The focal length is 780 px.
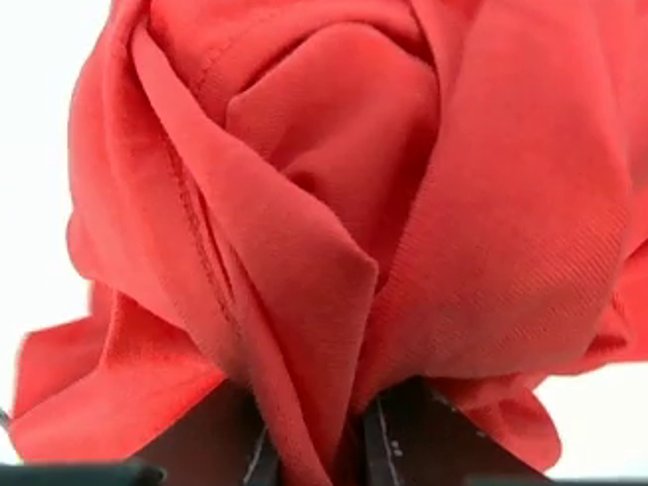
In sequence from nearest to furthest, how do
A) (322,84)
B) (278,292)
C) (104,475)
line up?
1. (104,475)
2. (278,292)
3. (322,84)

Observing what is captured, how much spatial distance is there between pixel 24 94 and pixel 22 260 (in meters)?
0.08

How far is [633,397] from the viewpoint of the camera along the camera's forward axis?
34.2 centimetres

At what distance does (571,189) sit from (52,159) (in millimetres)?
289

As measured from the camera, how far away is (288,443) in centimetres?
8.5

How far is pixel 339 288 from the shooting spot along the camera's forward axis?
0.10 meters

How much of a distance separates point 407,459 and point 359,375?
0.03 metres

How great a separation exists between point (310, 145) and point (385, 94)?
0.63 inches

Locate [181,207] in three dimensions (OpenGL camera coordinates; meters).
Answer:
(-0.020, 0.005, -0.109)

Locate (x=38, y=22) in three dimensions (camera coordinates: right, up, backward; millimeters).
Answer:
(-130, 101, -353)

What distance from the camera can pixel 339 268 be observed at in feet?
0.33

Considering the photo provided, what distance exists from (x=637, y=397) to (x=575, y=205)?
263 millimetres

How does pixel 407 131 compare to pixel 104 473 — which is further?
pixel 407 131

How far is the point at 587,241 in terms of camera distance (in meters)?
0.11

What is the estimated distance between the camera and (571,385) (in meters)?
0.34

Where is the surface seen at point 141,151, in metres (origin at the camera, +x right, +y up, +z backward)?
(-0.027, 0.013, -0.113)

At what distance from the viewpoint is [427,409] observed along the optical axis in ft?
0.31

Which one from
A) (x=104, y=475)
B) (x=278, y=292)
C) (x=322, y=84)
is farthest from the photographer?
(x=322, y=84)

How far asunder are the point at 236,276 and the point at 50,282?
10.73 inches

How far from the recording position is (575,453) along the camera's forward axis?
1.123 ft

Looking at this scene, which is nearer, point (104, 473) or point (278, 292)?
point (104, 473)

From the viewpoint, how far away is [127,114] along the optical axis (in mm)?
115
